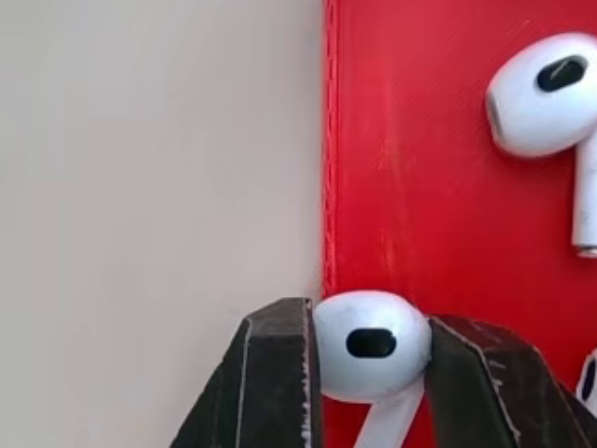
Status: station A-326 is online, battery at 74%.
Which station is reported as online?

A-326

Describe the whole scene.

Two dark gripper fingers hold a white earbud near the edge of a flat red surface. Another white earbud lies at the upper right, and part of a similar white item shows at the lower right edge. The left side of the view is a plain, pale surface.

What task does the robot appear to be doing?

Gripping a small white earbud

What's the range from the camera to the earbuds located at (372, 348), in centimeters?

9.7 centimeters

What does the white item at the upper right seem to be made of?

It seems to be made of smooth, glossy plastic.

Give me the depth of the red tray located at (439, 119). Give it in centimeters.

11.5 centimeters

